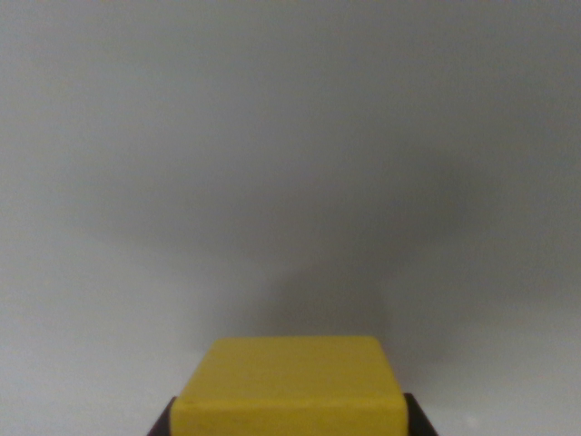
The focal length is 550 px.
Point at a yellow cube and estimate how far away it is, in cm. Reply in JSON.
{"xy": [301, 385], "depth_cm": 10.9}
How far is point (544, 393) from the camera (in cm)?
16.2
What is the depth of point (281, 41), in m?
0.155
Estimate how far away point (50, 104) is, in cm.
16.1
